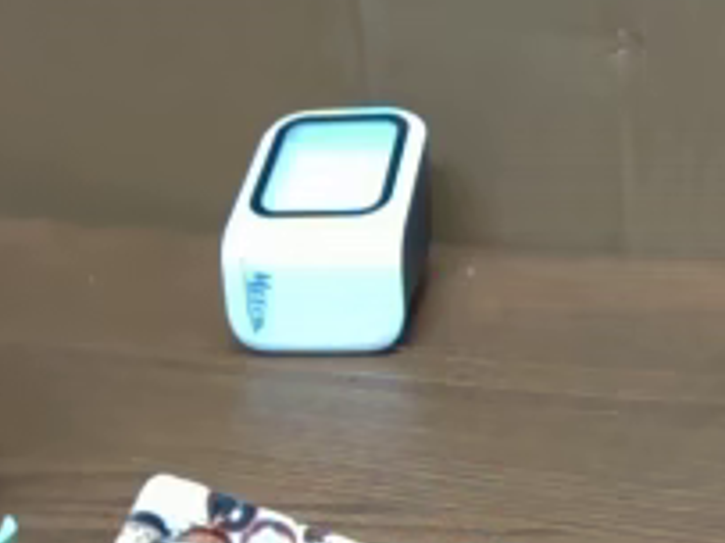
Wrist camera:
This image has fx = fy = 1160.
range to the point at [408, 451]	48.6 centimetres.
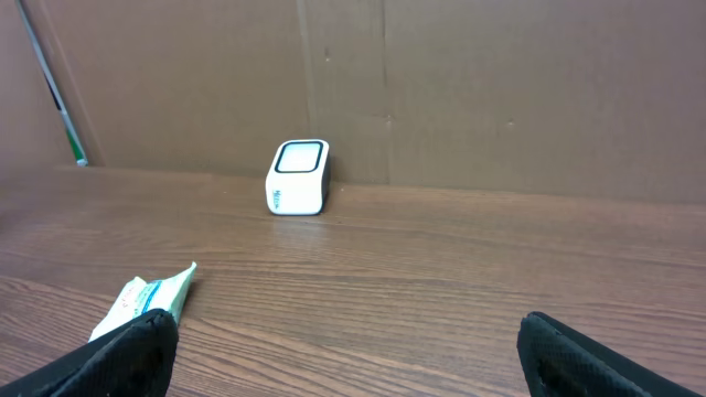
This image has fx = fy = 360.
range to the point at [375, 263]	44.1 centimetres.
